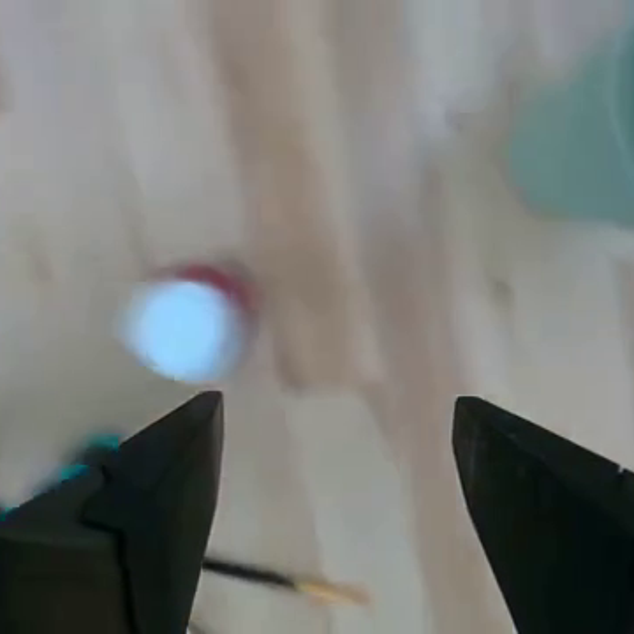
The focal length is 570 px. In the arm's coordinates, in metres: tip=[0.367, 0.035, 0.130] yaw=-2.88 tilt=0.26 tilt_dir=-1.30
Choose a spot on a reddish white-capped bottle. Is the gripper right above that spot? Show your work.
Reddish white-capped bottle: at (185, 326)
Going straight down, the gripper lands at: (314, 328)
Offset right in the image: about -0.037 m
Offset up in the image: about 0.012 m
Image right, in the arm's axes = (cos(yaw), sin(yaw)) = (cos(-2.88), sin(-2.88)) = (-0.966, -0.259)
Image up, in the arm's axes = (-sin(yaw), cos(yaw)) = (0.259, -0.966)
Move = offset right * image right + offset up * image up = -0.037 * (-0.966, -0.259) + 0.012 * (0.259, -0.966) = (0.039, -0.002) m
Target = tip + move = (0.367, 0.035) + (0.039, -0.002) = (0.406, 0.033) m
Distance to move = sqrt(0.039^2 + (-0.002)^2) = 0.039 m
Lined up (within 0.02 m)? 0.039 >= 0.02, so no
